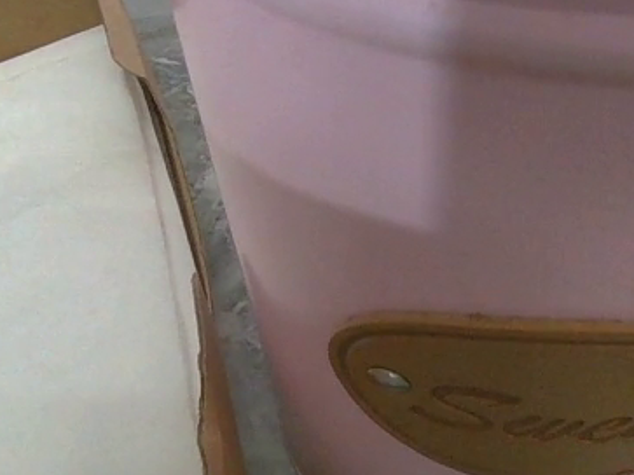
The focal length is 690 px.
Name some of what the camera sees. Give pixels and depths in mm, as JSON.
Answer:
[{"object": "pink cup", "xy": [526, 198], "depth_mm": 58}]

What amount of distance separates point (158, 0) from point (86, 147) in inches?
5.54

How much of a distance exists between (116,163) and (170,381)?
0.083 metres

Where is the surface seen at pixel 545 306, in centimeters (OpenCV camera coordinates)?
(2.3, 0.7, 6.9)

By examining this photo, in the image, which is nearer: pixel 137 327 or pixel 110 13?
pixel 137 327

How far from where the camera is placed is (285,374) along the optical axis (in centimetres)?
11.9

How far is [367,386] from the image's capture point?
0.091 m

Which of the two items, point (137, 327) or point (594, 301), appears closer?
point (594, 301)

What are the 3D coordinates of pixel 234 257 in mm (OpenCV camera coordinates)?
(-26, 6, 216)

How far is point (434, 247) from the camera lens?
0.068m

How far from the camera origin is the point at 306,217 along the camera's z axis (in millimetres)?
77

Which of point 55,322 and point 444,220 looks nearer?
point 444,220

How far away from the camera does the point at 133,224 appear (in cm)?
19.4

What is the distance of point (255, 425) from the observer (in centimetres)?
17.6

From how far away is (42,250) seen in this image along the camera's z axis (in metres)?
0.191

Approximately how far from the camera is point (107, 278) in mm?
181
